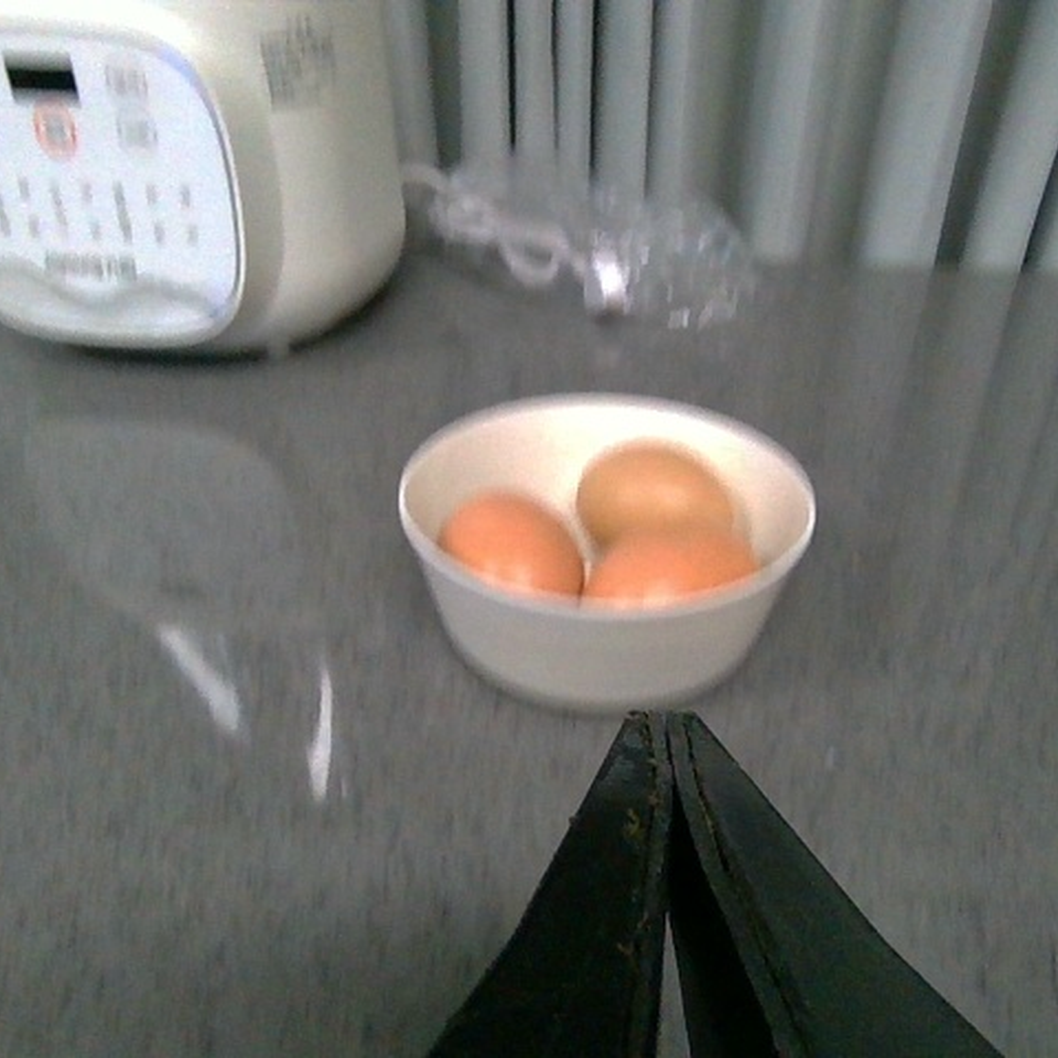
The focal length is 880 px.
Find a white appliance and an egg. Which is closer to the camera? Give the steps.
White appliance: at (155, 175), depth ≈ 38.2 cm
Egg: at (508, 538), depth ≈ 24.4 cm
Compare the depths: 24.4 < 38.2
Closer: egg
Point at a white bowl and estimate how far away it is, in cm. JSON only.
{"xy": [556, 651], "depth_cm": 22.5}
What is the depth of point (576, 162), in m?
0.631
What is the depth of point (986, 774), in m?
0.228
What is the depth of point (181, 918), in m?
0.189
